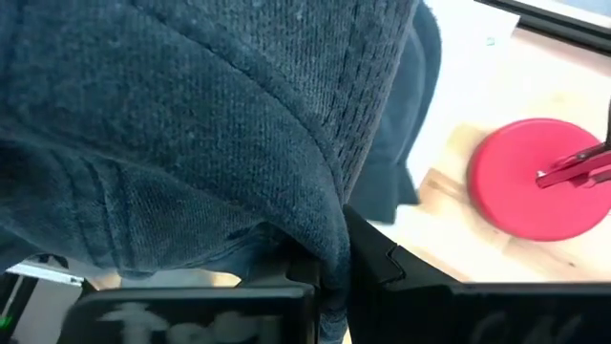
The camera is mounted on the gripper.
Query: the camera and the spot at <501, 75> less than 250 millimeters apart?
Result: No
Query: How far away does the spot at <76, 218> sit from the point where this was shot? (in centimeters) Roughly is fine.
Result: 9 centimeters
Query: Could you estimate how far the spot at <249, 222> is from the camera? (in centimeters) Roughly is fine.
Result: 9 centimeters
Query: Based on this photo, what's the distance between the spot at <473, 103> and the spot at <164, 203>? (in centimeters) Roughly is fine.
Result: 44 centimeters
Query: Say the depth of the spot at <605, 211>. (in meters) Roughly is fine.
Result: 0.34 meters
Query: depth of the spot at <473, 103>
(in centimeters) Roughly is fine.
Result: 42 centimeters
